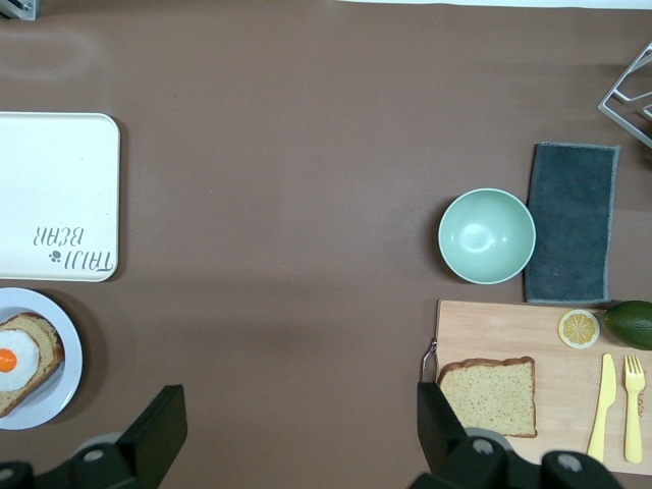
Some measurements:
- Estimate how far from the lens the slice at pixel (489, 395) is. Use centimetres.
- 57.5 cm
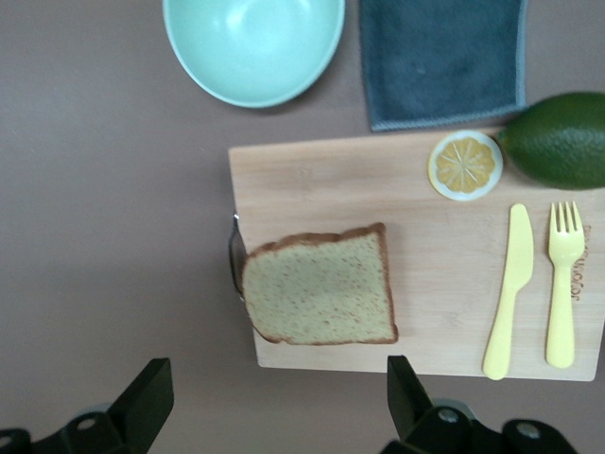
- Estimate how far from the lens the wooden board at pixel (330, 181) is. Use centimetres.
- 32.9 cm
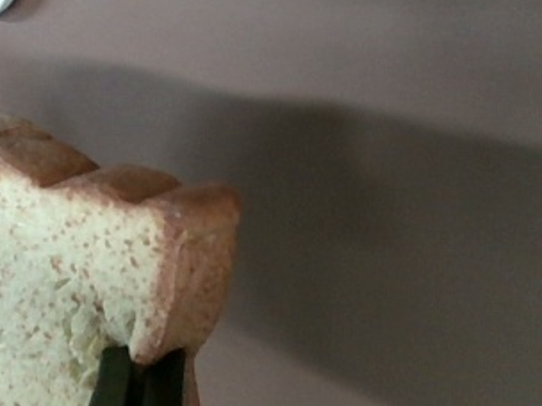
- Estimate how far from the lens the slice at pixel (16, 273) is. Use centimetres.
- 16.7 cm
